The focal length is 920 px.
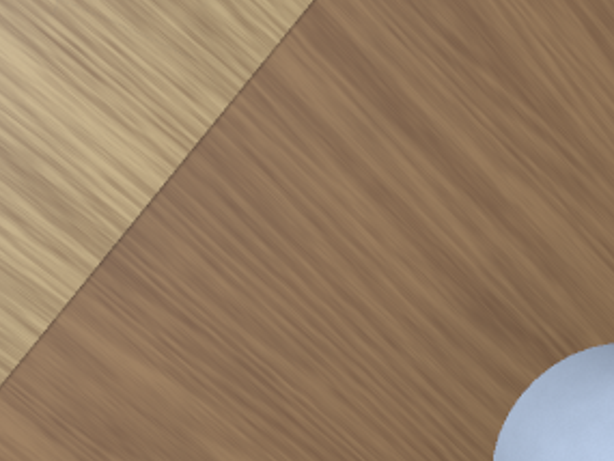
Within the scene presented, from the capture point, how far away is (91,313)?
0.258 metres

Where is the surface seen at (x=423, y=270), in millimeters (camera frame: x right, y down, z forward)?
(35, 12, 277)

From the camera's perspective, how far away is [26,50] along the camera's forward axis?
24.3 cm

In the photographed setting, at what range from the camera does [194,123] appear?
0.255 m

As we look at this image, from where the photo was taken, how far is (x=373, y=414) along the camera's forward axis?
281 mm

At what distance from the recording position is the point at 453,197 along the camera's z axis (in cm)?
27.5

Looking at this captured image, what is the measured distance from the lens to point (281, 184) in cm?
26.4

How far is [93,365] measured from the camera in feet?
0.855

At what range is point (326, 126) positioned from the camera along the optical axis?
264 millimetres

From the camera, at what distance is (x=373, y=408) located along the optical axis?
0.922 ft
